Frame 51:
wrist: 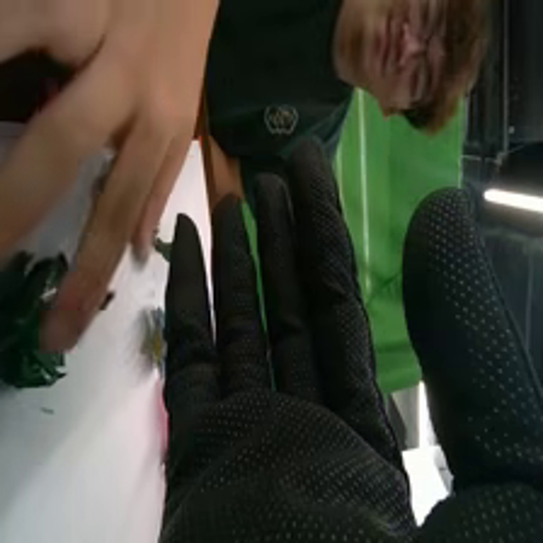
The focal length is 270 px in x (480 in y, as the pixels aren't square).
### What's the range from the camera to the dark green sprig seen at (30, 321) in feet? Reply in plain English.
From where the picture was taken, the dark green sprig seen at (30, 321) is about 0.5 feet away.

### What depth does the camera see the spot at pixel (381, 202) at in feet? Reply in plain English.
The camera is separated from the spot at pixel (381, 202) by 4.7 feet.

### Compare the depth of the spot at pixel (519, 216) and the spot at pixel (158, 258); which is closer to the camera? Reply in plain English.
Comparing the spot at pixel (519, 216) with the spot at pixel (158, 258), the nearer to the camera is the spot at pixel (158, 258).

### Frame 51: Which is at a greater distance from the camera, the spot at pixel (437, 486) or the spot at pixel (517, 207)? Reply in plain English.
Of the spot at pixel (437, 486) and the spot at pixel (517, 207), the camera is farther from the spot at pixel (437, 486).

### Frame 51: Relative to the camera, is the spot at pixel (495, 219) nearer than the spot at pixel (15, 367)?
No

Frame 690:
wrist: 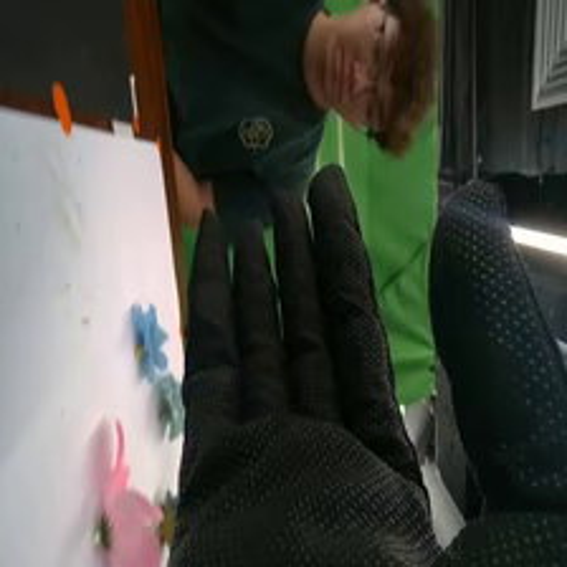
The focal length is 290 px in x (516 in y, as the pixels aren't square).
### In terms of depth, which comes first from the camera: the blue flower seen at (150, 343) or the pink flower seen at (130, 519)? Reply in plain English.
Between the blue flower seen at (150, 343) and the pink flower seen at (130, 519), the one that comes first in depth is the pink flower.

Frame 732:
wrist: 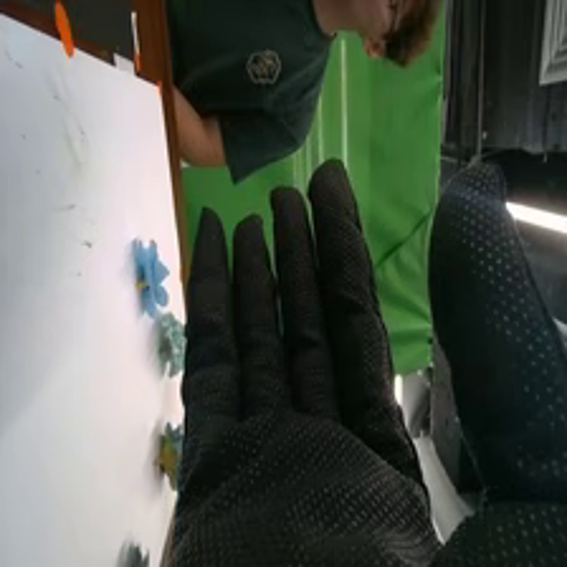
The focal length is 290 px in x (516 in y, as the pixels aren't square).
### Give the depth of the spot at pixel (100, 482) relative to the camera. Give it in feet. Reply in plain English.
From where the picture was taken, the spot at pixel (100, 482) is about 0.7 feet away.

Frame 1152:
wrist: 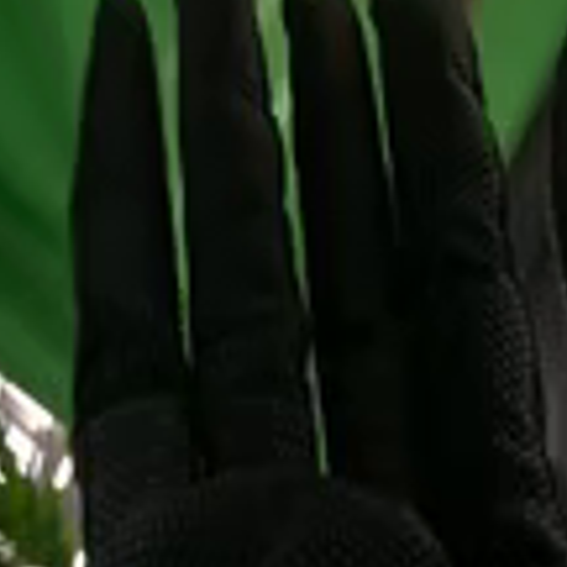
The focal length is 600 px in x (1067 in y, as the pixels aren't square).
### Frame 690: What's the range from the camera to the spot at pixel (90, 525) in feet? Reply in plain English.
The distance between the lens and the spot at pixel (90, 525) is 0.7 feet.

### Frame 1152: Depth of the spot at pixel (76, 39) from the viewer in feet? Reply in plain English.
The range from the camera to the spot at pixel (76, 39) is 4.2 feet.

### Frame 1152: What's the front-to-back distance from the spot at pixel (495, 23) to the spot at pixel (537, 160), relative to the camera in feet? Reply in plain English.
Seen from the camera, the spot at pixel (537, 160) lies further off than the spot at pixel (495, 23) by about 4.3 feet.

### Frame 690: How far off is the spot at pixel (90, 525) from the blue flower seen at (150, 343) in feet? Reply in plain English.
Between the blue flower seen at (150, 343) and the spot at pixel (90, 525), the distance is 0.4 feet.

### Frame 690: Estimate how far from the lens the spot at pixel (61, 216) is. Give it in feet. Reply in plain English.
The camera sees the spot at pixel (61, 216) at a depth of 0.7 feet.

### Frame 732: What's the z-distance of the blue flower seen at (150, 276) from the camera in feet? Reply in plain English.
From the lens, the blue flower seen at (150, 276) is about 1.0 feet away.

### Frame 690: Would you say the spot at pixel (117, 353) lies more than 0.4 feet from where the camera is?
Yes

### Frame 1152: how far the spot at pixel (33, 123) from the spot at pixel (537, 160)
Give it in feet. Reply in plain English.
The segment joining the spot at pixel (33, 123) and the spot at pixel (537, 160) has a length of 7.5 feet.

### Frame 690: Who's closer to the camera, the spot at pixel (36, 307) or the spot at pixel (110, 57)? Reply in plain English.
Measured from the camera, the closer of the spot at pixel (36, 307) and the spot at pixel (110, 57) is the spot at pixel (36, 307).

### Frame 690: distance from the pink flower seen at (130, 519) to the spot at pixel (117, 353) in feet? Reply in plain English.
The Euclidean distance from the pink flower seen at (130, 519) to the spot at pixel (117, 353) measures 0.3 feet.

